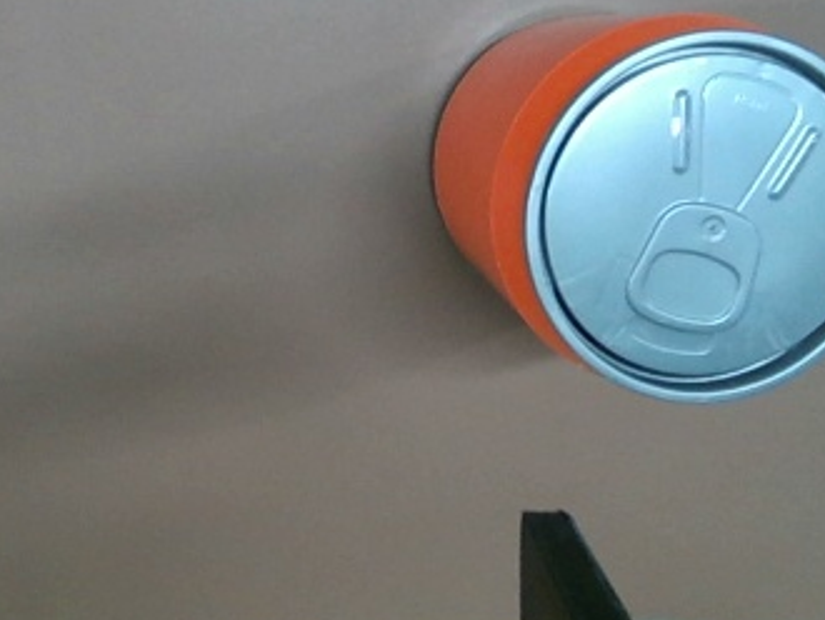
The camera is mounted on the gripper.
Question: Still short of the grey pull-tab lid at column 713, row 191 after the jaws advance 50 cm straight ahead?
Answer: no

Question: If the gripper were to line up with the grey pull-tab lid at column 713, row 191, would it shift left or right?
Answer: right

